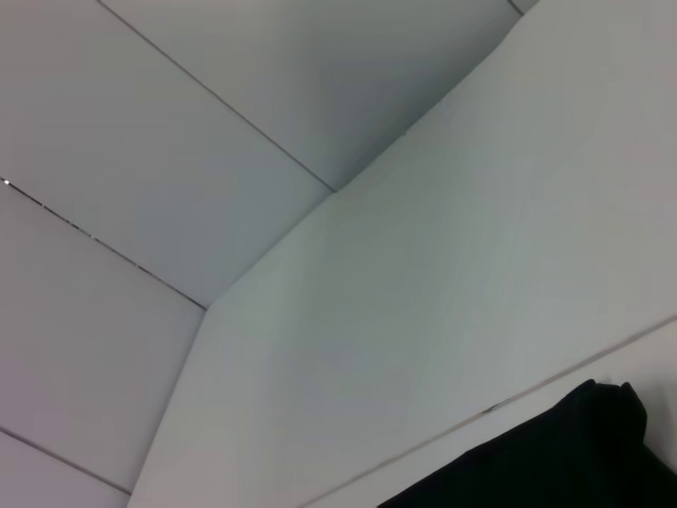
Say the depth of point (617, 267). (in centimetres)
approximately 44.3 cm
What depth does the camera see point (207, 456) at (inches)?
approximately 32.6 in
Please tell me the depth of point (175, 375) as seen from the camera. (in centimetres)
approximately 113.7 cm
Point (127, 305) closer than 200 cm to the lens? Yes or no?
yes
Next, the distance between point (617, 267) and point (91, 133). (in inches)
approximately 33.6 in
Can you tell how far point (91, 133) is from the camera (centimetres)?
approximately 102.8 cm
